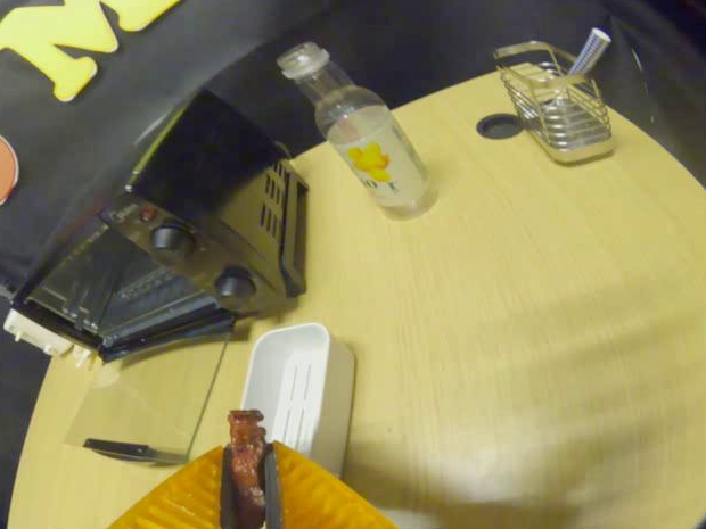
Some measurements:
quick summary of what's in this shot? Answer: A gripper holds a reddish-brown item over a light wood table with a black toaster oven, a white container, a clear bottle and a wire basket.
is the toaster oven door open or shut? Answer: The door is open, folded down.
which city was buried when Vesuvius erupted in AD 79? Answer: Pompeii was buried, along with nearby towns such as Herculaneum.
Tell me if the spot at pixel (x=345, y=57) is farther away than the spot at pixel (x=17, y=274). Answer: No.
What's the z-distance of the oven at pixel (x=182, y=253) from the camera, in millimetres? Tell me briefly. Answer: Maybe 232 millimeters.
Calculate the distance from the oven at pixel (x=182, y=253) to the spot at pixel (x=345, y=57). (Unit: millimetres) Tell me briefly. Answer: approx 472 millimeters
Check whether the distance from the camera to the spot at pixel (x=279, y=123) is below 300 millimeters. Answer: No.
